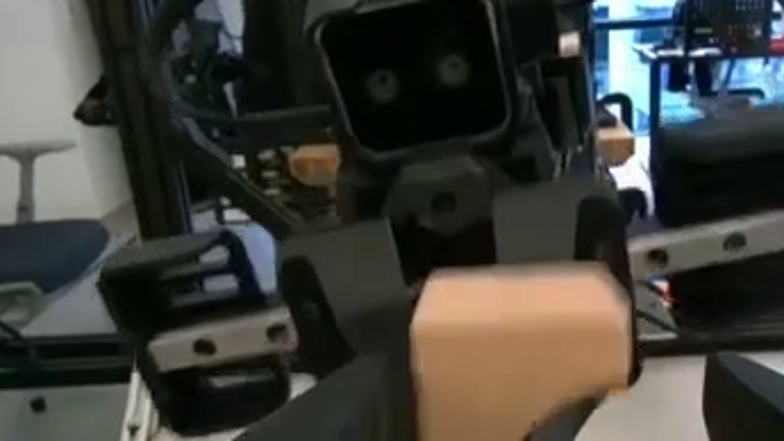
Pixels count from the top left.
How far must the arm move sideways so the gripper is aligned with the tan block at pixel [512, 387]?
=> 0.8 cm left
